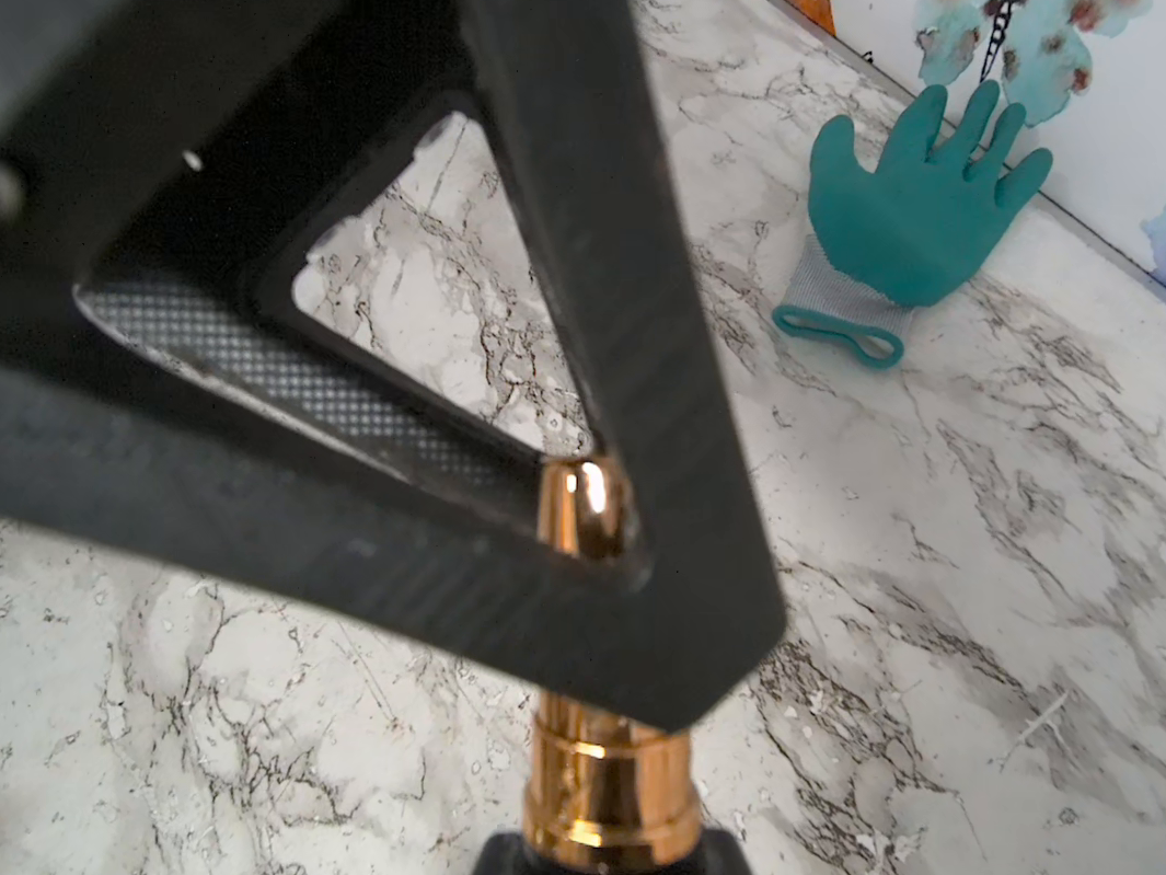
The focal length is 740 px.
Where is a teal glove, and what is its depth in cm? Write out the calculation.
Location: (909, 226)
Edges: (812, 147), (973, 272)
Apparent span = sqrt((973 - 812)^2 + (272 - 147)^2) = 204 px
Actual span: about 11.5 cm
Distance = focal length * actual span / apparent span = 740 * 11.5 / 204 = 41.7 cm
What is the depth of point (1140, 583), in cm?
32.2
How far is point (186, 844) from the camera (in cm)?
26.6
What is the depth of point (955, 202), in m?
0.423
